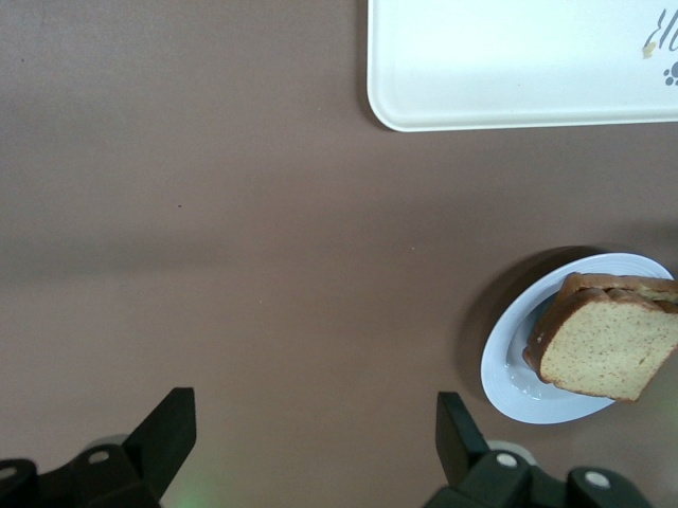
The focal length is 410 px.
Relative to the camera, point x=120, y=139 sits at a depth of 30.7 centimetres.
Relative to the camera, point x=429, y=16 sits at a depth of 30.0 centimetres.
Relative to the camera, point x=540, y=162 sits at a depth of 36.4 centimetres.
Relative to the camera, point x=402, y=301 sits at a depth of 40.8 centimetres.
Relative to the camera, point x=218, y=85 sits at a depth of 30.1 centimetres.
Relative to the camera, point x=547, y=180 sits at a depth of 37.3 centimetres.
